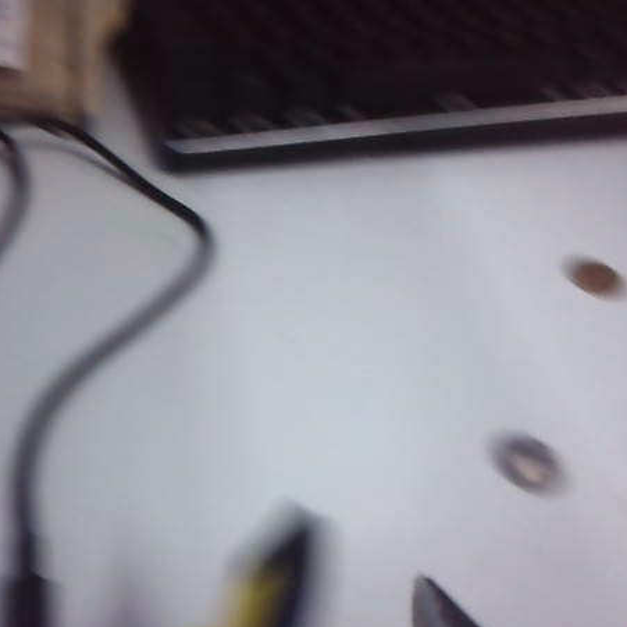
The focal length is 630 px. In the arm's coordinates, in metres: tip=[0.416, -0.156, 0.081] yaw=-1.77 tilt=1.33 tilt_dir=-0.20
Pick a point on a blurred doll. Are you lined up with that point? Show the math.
Blurred doll: at (253, 604)
Going straight down, the gripper lands at: (169, 624)
Offset right in the image ≈ 0.014 m
Offset up in the image ≈ -0.001 m
Image right, in the arm's axes = (cos(yaw), sin(yaw)) = (cos(-1.77), sin(-1.77)) = (-0.198, -0.980)
Image up, in the arm's axes = (-sin(yaw), cos(yaw)) = (0.980, -0.198)
Move = offset right * image right + offset up * image up = 0.014 * (-0.198, -0.980) + (-0.001) * (0.980, -0.198) = (-0.004, -0.014) m
Target = tip + move = (0.416, -0.156) + (-0.004, -0.014) = (0.412, -0.170) m
Length of the move = sqrt((-0.004)^2 + (-0.014)^2) = 0.015 m
Lined up (within 0.02 m)? 0.015 < 0.02, so yes
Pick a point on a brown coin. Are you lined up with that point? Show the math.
Brown coin: at (595, 275)
Going straight down, the gripper lands at: (169, 624)
Offset right in the image ≈ 0.148 m
Offset up in the image ≈ 0.151 m
Image right, in the arm's axes = (cos(yaw), sin(yaw)) = (cos(-1.77), sin(-1.77)) = (-0.198, -0.980)
Image up, in the arm's axes = (-sin(yaw), cos(yaw)) = (0.980, -0.198)
Move = offset right * image right + offset up * image up = 0.148 * (-0.198, -0.980) + 0.151 * (0.980, -0.198) = (0.119, -0.175) m
Target = tip + move = (0.416, -0.156) + (0.119, -0.175) = (0.535, -0.331) m
Length of the move = sqrt(0.119^2 + (-0.175)^2) = 0.212 m
Lined up (within 0.02 m)? 0.212 >= 0.02, so no
